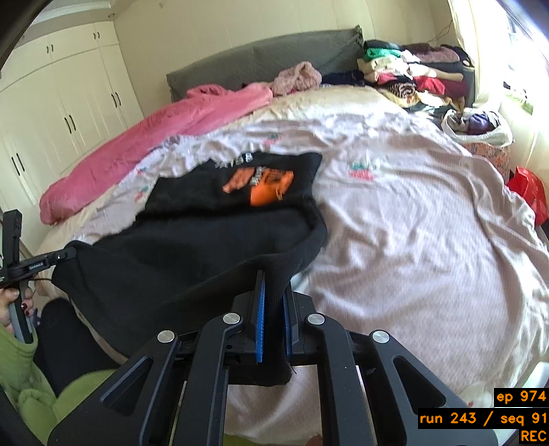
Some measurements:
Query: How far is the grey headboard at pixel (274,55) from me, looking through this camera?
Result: Maybe 156.4cm.
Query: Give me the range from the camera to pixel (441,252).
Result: It's 18.6cm away.
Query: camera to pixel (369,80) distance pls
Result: I'd say 128.5cm.
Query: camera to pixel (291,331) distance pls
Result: Roughly 7.1cm from the viewpoint.
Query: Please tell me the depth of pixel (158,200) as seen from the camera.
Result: I'd estimate 39.5cm.
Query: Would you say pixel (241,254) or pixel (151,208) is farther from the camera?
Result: Probably pixel (151,208).
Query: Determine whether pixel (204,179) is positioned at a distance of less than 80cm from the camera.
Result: yes
